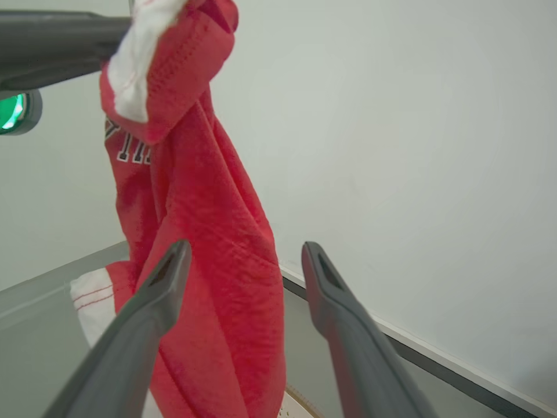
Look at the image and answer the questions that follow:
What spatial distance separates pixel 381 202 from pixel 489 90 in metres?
0.242

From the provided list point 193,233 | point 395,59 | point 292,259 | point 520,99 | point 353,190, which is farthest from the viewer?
point 292,259

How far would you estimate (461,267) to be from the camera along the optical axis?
0.526 meters

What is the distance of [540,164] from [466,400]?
48.5cm

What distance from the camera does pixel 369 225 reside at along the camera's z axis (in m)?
0.620

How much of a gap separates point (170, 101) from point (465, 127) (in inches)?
20.19

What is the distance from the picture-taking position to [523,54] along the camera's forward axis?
1.326ft

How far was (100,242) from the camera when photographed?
28.14 inches

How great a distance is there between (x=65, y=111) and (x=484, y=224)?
836mm

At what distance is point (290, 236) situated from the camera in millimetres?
779

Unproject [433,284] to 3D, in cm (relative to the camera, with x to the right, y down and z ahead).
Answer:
(30.3, 14.9, 56.8)

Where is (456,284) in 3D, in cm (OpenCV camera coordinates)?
(33.1, 14.0, 53.8)

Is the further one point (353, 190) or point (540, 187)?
point (353, 190)

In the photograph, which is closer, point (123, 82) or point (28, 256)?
point (123, 82)

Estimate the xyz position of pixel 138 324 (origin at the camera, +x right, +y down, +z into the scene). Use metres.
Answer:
(-0.035, 0.028, 0.064)

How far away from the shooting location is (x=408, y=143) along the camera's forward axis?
1.734ft

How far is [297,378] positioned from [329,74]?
646 millimetres

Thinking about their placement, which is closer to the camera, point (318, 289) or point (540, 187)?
point (318, 289)

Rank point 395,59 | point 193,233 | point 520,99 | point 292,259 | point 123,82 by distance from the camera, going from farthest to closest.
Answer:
point 292,259 > point 395,59 > point 520,99 > point 193,233 > point 123,82

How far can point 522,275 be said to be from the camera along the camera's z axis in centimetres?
47.0

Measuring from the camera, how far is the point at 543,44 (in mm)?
388

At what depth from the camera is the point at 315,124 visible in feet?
2.090

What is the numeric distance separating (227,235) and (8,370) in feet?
2.092
